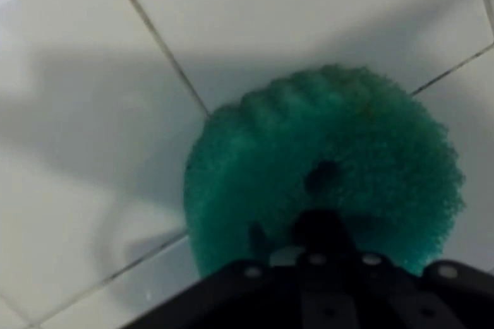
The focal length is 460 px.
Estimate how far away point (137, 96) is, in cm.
16.4
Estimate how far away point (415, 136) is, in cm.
14.7
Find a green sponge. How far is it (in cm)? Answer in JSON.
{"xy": [328, 142], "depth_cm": 14.6}
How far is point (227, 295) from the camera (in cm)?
11.0
